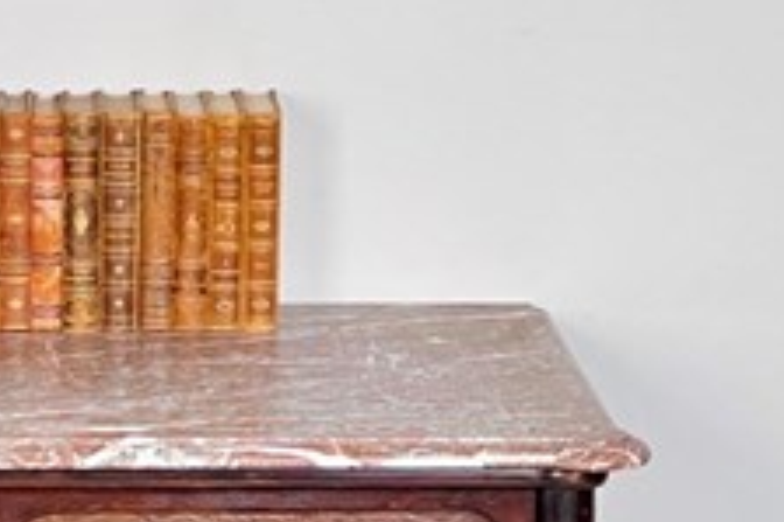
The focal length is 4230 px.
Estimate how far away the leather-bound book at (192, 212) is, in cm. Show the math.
Edges: (189, 95), (190, 330)
True size ~ 21.9 cm
Size in pixels = sqrt((190 - 189)**2 + (330 - 95)**2) = 235 px
Depth = focal length * true size / size in pixels = 4230 * 21.9 / 235 = 394.2 cm
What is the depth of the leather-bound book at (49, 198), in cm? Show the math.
Edges: (49, 96), (46, 332)
True size ~ 21.9 cm
Size in pixels = sqrt((49 - 46)**2 + (332 - 96)**2) = 236 px
Depth = focal length * true size / size in pixels = 4230 * 21.9 / 236 = 392.5 cm
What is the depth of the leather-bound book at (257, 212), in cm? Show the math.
Edges: (260, 93), (261, 332)
True size ~ 22.2 cm
Size in pixels = sqrt((261 - 260)**2 + (332 - 93)**2) = 239 px
Depth = focal length * true size / size in pixels = 4230 * 22.2 / 239 = 392.9 cm
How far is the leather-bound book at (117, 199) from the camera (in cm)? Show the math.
Edges: (120, 95), (118, 332)
True size ~ 22.0 cm
Size in pixels = sqrt((120 - 118)**2 + (332 - 95)**2) = 237 px
Depth = focal length * true size / size in pixels = 4230 * 22.0 / 237 = 392.7 cm
